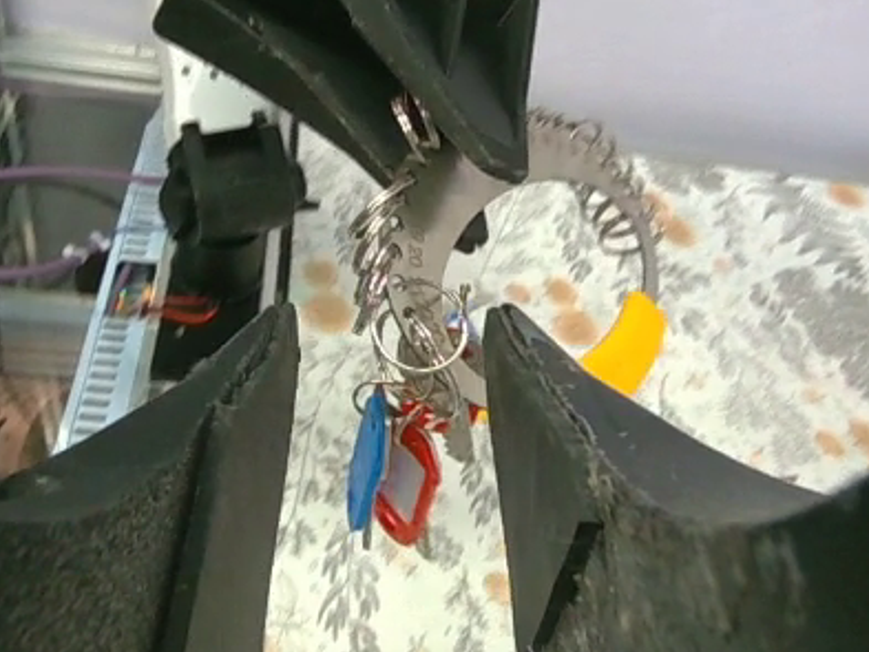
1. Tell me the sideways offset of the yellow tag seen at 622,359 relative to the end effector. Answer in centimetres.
right: 6.6 centimetres
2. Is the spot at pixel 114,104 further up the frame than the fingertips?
yes
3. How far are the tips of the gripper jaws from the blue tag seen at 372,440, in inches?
3.1 inches
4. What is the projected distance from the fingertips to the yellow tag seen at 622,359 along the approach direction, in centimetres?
4.7 centimetres
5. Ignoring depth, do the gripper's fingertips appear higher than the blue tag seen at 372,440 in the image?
yes
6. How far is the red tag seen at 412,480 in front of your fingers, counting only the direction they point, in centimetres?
0.9 centimetres
